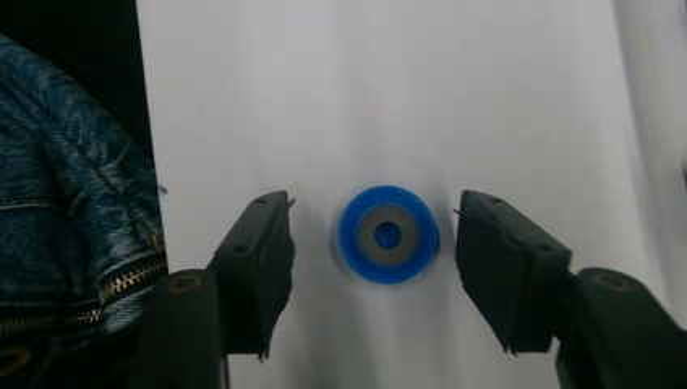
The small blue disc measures 29 mm across.
